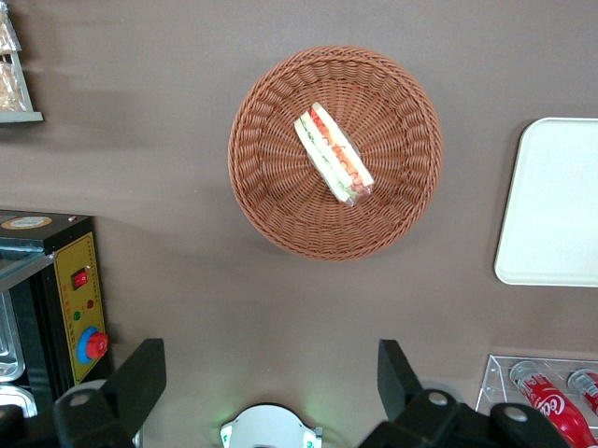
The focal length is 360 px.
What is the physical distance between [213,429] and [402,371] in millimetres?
738

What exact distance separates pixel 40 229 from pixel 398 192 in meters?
0.519

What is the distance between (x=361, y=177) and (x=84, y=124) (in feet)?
1.400

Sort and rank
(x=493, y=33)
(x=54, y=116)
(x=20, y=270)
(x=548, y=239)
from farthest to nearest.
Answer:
1. (x=548, y=239)
2. (x=54, y=116)
3. (x=493, y=33)
4. (x=20, y=270)

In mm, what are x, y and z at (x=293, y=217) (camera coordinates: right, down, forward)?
(-12, -19, 568)

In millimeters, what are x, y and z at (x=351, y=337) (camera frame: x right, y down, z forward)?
(90, 195, 649)

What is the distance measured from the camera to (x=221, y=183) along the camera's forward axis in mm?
568

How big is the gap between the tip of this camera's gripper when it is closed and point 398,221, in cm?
40.1

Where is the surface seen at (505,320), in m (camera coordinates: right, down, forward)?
(0.357, 0.160, 0.628)

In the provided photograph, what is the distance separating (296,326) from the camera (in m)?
0.646

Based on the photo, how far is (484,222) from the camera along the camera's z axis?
57.4 cm

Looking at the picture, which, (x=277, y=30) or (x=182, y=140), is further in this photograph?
(x=182, y=140)

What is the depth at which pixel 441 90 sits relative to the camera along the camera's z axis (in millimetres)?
515

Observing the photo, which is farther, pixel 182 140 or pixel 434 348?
pixel 434 348

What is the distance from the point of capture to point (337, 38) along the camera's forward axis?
49.9 cm

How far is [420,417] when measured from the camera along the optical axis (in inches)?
3.77

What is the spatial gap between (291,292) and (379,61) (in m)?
0.381

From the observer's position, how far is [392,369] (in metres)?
0.122

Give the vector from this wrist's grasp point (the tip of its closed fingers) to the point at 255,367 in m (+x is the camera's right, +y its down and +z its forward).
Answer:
(-0.074, 0.207, 0.513)

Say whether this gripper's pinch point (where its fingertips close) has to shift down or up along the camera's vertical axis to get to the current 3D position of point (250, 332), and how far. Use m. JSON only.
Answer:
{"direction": "down", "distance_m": 0.135}

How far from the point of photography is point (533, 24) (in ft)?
1.594

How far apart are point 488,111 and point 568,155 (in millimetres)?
142

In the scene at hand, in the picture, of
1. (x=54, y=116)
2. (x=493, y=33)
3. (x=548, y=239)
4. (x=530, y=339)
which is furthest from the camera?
(x=530, y=339)

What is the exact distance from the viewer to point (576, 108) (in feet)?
1.696

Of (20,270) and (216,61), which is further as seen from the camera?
(216,61)

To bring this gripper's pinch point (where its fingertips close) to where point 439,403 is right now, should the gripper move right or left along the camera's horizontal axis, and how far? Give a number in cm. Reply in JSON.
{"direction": "right", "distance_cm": 5.1}

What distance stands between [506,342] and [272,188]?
19.53 inches
